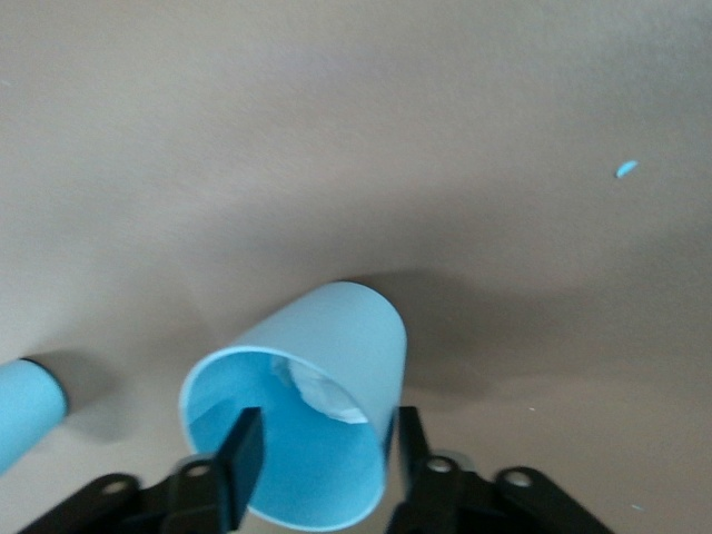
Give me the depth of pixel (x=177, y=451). approx. 0.284 m
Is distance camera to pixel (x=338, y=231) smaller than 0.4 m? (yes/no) yes
